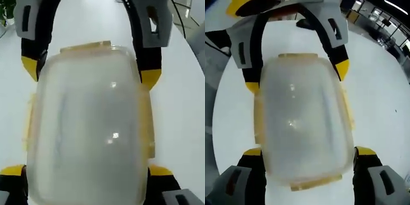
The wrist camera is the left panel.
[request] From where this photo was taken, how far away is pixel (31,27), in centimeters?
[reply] 7.6 cm.
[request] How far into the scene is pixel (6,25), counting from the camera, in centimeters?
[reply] 45.2 cm.
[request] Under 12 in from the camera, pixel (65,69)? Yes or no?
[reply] Yes.
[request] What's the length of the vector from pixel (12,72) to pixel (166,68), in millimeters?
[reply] 355 mm.
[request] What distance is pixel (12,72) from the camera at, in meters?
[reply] 0.241 m.
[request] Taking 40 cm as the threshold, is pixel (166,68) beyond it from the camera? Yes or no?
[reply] No.
